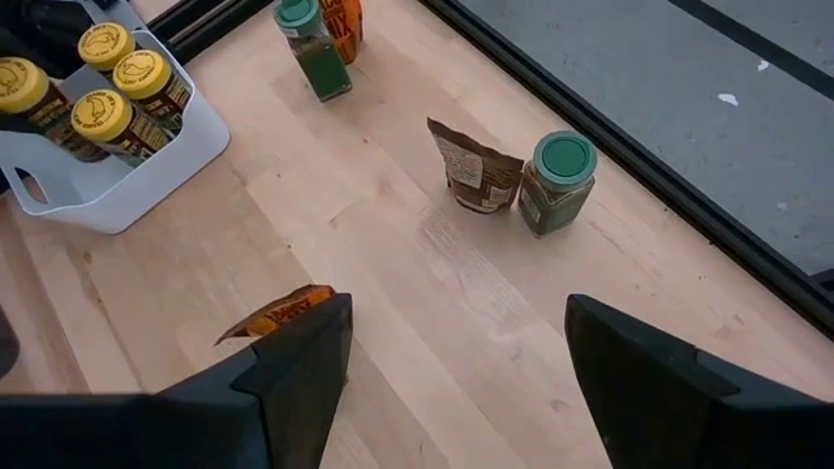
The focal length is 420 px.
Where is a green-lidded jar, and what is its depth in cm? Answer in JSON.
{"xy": [302, 24], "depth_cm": 38.9}
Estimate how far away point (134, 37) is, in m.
0.442
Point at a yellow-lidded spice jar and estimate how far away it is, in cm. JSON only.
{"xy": [146, 80], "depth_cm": 38.2}
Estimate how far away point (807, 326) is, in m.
0.340
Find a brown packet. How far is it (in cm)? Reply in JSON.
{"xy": [482, 171], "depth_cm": 34.7}
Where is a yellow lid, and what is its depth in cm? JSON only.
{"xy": [24, 82], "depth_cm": 34.9}
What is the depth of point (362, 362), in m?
0.381
